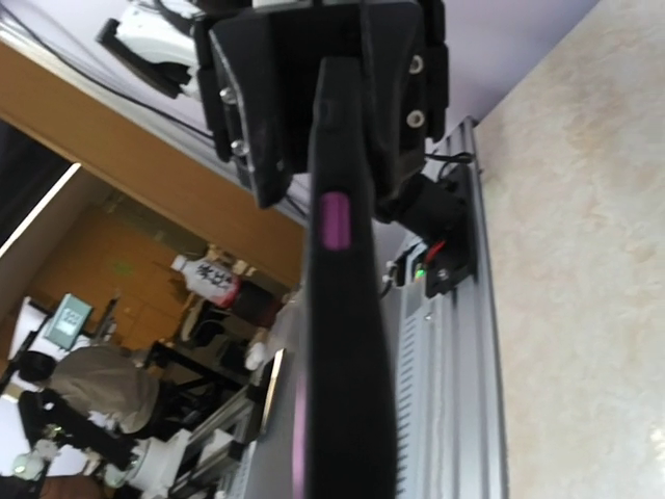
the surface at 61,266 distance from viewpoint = 6243 mm
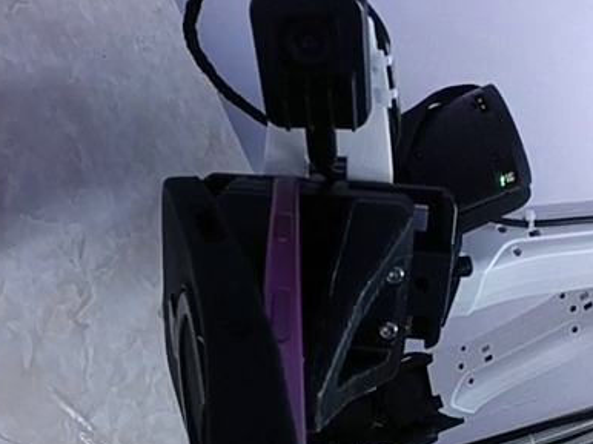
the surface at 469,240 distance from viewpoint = 309 mm
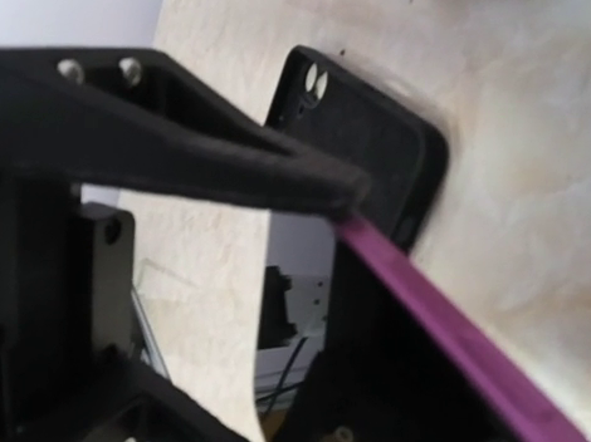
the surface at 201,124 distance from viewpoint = 143 mm
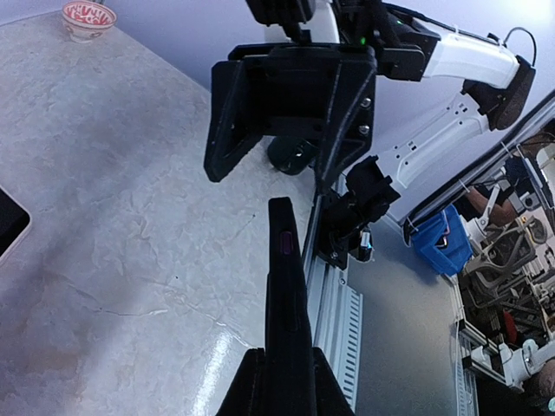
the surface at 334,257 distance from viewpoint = 501 mm
